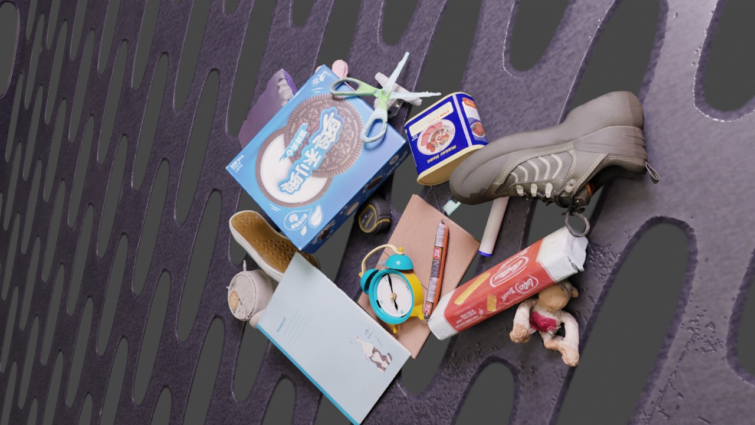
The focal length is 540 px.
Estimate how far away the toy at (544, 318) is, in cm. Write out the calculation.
Edges: (566, 280), (566, 364)
Real size across the line of sight ~ 10.3 cm
Size in the image = 364 - 280 = 84 px
Distance = focal length * real size / size in the image = 540 * 10.3 / 84 = 66.2 cm
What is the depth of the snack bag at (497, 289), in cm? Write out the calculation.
Edges: (427, 322), (588, 241)
Real size across the line of sight ~ 23.0 cm
Size in the image = sqrt((588 - 427)**2 + (322 - 241)**2) = 180 px
Distance = focal length * real size / size in the image = 540 * 23.0 / 180 = 69.0 cm
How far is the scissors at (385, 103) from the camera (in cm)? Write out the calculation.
Edges: (365, 143), (436, 92)
Real size across the line of sight ~ 13.3 cm
Size in the image = sqrt((436 - 365)**2 + (143 - 92)**2) = 87 px
Distance = focal length * real size / size in the image = 540 * 13.3 / 87 = 82.6 cm
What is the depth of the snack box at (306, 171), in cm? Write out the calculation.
Edges: (265, 214), (372, 106)
Real size across the line of sight ~ 24.3 cm
Size in the image = sqrt((372 - 265)**2 + (214 - 106)**2) = 152 px
Distance = focal length * real size / size in the image = 540 * 24.3 / 152 = 86.3 cm
